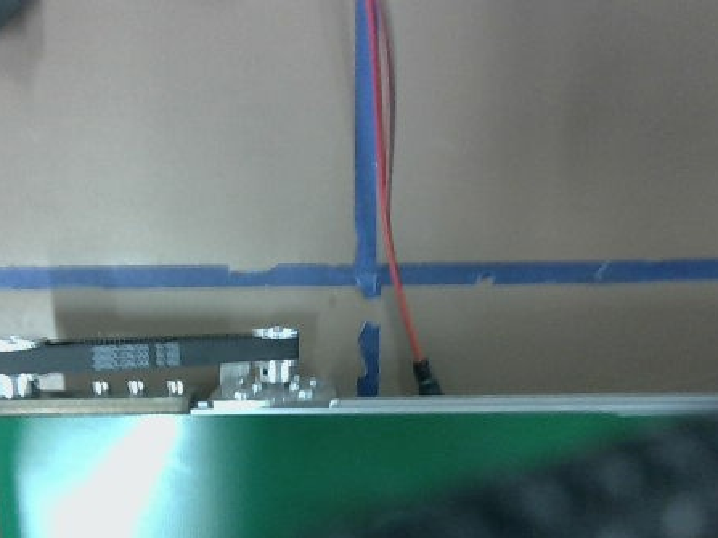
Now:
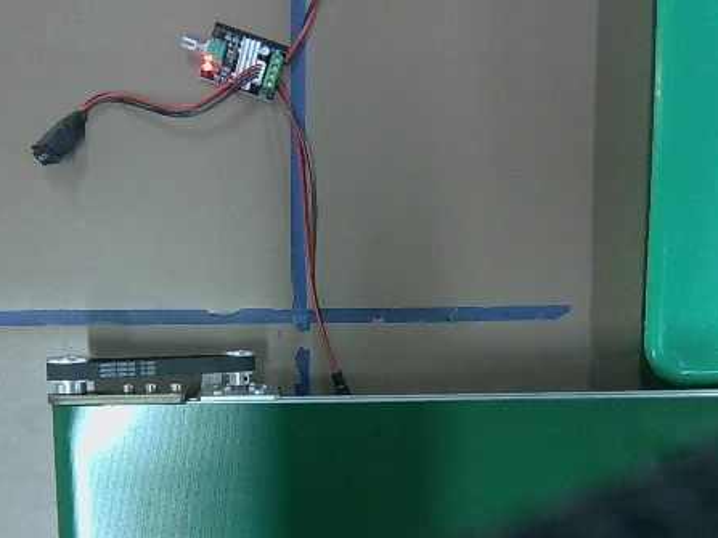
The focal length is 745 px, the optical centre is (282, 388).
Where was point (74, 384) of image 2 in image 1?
[17, 382]
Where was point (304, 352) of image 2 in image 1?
[372, 330]
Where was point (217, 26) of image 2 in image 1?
out of view
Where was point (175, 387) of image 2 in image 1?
[174, 387]
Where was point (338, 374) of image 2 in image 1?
[422, 364]
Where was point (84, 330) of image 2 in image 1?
[47, 296]
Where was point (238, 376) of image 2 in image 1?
[273, 367]
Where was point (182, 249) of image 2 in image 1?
[190, 174]
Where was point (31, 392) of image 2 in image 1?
out of view
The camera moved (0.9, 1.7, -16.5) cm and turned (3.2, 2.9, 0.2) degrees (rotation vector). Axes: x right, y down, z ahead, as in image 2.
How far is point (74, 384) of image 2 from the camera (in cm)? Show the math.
Match in image 1: (17, 382)
Lens distortion: small
Corrected for the turn = (17, 382) rotated by (-3.2, -2.9, -0.2) degrees = (-27, 425)
Disparity in x = -27 - 74 = -101 px
Pixels from centre = -27 - 282 = -309 px
Depth = (focal length · move right - pixels from centre · move ahead) / disparity = (745 · 0.9 - (-309) · (-16.5)) / (-101) = (670.5 - 5098.5) / (-101) = -4428 / (-101) = 43.8 cm
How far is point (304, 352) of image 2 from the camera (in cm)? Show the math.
Match in image 1: (372, 330)
Lens distortion: small
Corrected for the turn = (372, 330) rotated by (-3.2, -2.9, -0.2) degrees = (334, 372)
Disparity in x = 334 - 304 = 30 px
Pixels from centre = 334 - 282 = 52 px
Depth = (focal length · move right - pixels from centre · move ahead) / disparity = (745 · 0.9 - 52 · (-16.5)) / 30 = (670.5 - (-858)) / 30 = 1528.5 / 30 = 51.0 cm
